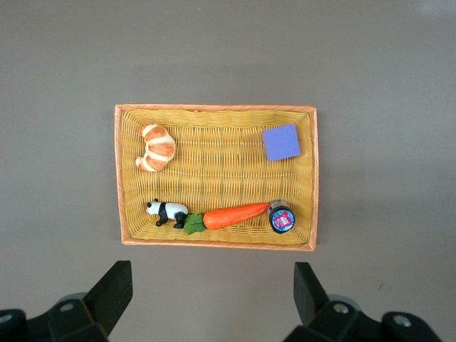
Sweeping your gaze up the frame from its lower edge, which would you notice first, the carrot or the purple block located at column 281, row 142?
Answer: the carrot
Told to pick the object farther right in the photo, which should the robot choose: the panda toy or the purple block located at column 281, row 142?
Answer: the purple block
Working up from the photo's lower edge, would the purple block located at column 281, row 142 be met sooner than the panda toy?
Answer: no
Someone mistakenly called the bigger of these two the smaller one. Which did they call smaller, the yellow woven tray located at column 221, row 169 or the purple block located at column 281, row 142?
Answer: the yellow woven tray
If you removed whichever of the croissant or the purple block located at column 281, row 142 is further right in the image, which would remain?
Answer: the croissant
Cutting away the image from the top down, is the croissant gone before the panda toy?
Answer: yes
